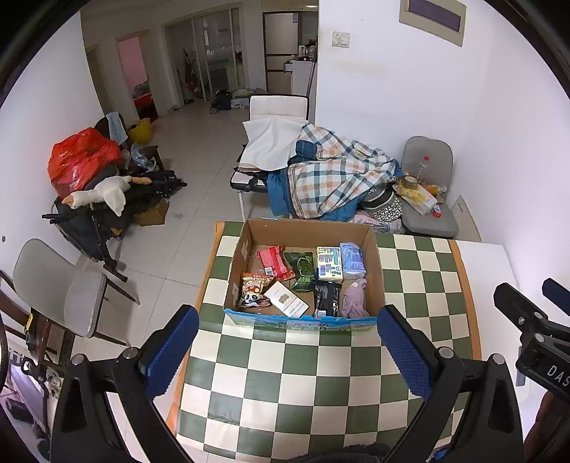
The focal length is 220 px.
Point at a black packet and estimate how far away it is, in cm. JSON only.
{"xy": [326, 294], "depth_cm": 50.6}
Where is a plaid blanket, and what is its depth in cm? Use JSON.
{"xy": [335, 178], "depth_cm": 108.8}
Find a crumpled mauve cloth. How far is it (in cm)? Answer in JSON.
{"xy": [355, 303], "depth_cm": 48.2}
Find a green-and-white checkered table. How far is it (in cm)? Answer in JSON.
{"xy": [314, 385], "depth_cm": 41.9}
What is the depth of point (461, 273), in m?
0.566
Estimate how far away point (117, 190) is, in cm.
114.5
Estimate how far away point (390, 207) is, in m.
1.150
